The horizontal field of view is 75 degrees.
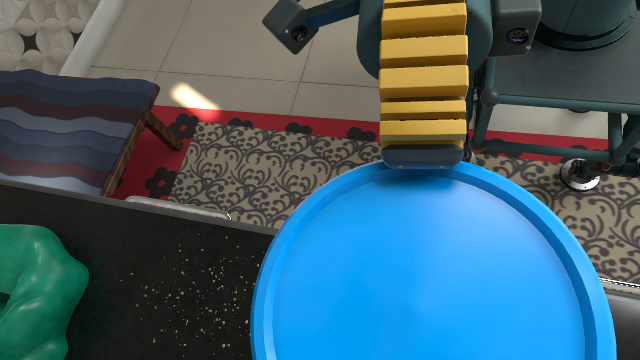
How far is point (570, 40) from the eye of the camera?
0.755 metres

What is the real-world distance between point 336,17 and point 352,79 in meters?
1.225

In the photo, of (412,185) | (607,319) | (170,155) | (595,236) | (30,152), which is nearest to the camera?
(607,319)

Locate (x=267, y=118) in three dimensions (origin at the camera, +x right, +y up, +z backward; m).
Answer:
(-0.183, 0.215, -1.456)

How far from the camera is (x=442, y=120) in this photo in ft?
0.534

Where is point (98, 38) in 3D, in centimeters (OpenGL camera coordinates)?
(-94.5, 60.4, -178.0)

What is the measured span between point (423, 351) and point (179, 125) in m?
1.500

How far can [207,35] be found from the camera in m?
1.695

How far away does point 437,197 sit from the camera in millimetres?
180

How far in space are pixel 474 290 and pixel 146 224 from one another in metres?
0.318

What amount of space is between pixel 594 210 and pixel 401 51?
117.1cm

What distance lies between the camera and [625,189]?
43.75 inches

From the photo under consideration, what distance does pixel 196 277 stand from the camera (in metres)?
0.357

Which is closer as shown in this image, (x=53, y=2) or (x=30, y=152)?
(x=30, y=152)

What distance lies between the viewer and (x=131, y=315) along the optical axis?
0.355 metres

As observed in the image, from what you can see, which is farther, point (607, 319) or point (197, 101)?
point (197, 101)

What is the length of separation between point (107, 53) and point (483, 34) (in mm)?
1910

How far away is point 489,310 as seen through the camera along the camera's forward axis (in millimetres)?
158

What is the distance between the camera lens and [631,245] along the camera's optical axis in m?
1.053

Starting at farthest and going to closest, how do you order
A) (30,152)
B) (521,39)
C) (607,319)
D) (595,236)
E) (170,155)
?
1. (170,155)
2. (30,152)
3. (595,236)
4. (521,39)
5. (607,319)

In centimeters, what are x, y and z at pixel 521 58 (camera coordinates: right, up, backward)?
(37.4, 22.5, -77.4)

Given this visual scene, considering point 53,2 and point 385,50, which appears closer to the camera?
point 385,50

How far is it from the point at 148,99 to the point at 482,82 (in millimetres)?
864
